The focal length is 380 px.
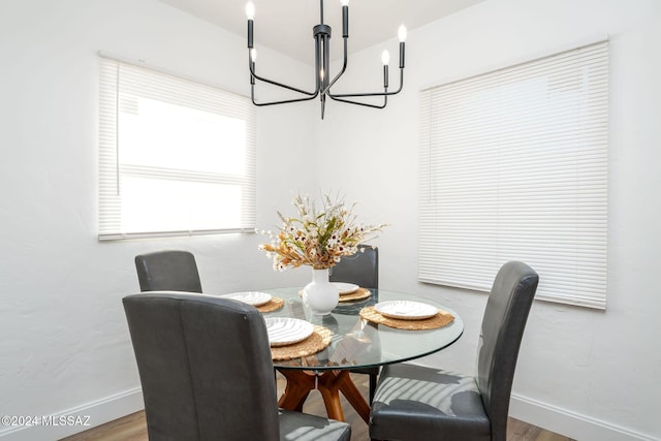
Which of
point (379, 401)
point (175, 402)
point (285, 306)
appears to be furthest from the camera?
point (285, 306)

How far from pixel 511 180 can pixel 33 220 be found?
2.78 m

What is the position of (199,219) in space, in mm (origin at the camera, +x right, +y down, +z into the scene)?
(-950, -8, 2732)

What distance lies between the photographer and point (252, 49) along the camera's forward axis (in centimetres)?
155

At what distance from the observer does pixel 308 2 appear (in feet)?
8.17

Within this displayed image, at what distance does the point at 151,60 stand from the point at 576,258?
289 cm

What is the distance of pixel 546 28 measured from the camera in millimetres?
2250

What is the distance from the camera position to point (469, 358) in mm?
2627

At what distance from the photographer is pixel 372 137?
3.19 meters

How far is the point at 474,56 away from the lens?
101 inches

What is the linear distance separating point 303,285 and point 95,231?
181cm

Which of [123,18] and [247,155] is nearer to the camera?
[123,18]

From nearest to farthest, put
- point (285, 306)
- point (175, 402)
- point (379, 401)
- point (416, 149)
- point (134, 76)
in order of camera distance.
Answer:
point (175, 402) < point (379, 401) < point (285, 306) < point (134, 76) < point (416, 149)

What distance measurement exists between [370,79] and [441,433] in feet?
8.81

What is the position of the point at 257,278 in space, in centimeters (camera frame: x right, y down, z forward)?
(-61, 48, 312)

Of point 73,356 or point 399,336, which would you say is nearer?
point 399,336

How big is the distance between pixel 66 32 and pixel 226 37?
1078mm

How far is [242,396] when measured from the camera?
39.3 inches

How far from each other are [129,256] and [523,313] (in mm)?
2224

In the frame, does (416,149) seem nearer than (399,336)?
No

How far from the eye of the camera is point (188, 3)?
8.25 feet

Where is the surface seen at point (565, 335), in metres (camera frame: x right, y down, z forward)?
(1.37, 0.67, 2.20)

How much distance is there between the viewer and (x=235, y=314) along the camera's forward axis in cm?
94
